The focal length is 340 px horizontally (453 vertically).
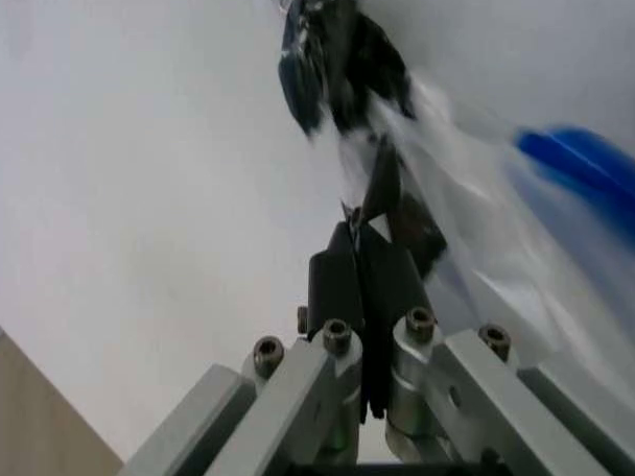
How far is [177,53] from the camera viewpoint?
261mm

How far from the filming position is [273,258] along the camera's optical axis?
30.0cm

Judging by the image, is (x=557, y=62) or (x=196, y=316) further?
(x=196, y=316)

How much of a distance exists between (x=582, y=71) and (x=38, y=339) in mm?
821

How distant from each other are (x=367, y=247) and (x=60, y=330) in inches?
25.08

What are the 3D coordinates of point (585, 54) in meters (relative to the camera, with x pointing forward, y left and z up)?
(0.164, -0.132, 0.067)

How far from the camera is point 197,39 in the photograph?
0.815 ft

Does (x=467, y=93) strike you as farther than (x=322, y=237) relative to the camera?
No

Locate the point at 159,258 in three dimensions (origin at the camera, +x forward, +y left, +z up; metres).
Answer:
(0.371, 0.174, -0.017)

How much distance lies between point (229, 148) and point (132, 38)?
0.342 ft

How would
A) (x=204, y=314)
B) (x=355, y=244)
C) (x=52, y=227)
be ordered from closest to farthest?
1. (x=355, y=244)
2. (x=204, y=314)
3. (x=52, y=227)

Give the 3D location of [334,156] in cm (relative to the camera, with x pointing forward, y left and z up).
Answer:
(23.6, -1.2, 4.3)

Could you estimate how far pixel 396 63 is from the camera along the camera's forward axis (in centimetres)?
17.0

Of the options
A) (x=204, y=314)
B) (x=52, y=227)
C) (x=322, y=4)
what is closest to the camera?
(x=322, y=4)

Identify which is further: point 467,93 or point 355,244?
point 467,93

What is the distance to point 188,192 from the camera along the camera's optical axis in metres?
0.313

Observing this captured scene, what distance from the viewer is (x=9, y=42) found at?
0.336m

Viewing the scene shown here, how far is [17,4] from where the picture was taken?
31.2 cm

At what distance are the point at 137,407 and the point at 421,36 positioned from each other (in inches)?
23.14

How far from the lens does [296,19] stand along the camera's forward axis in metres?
0.180

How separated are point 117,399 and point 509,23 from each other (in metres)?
0.664

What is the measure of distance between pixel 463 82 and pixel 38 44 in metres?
0.380

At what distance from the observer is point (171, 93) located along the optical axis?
278 mm
